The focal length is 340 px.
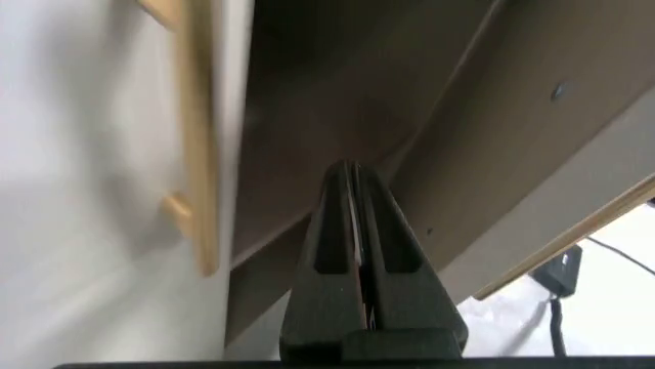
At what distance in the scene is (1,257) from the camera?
0.340 ft
